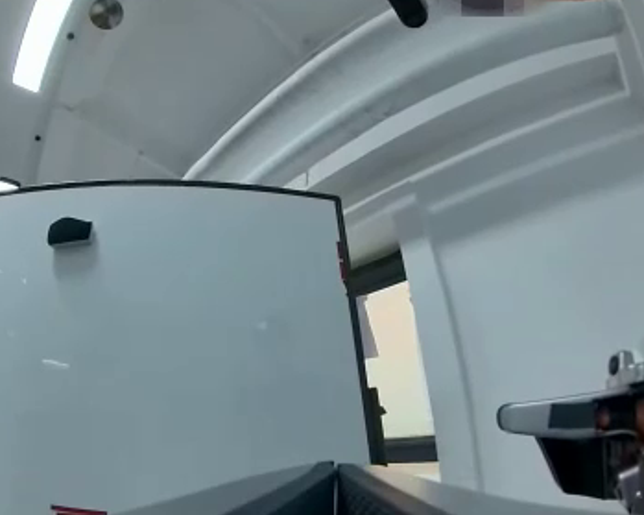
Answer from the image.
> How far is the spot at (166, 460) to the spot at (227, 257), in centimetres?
47
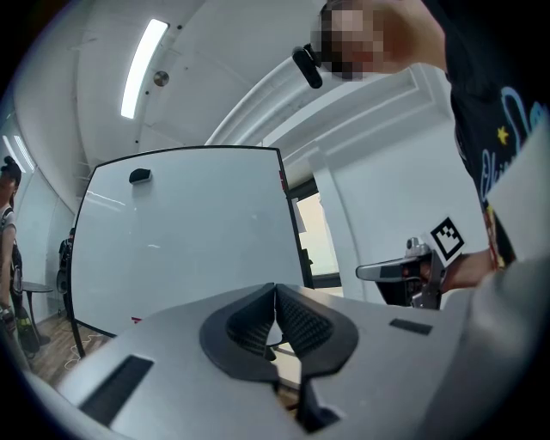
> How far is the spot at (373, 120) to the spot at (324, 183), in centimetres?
57
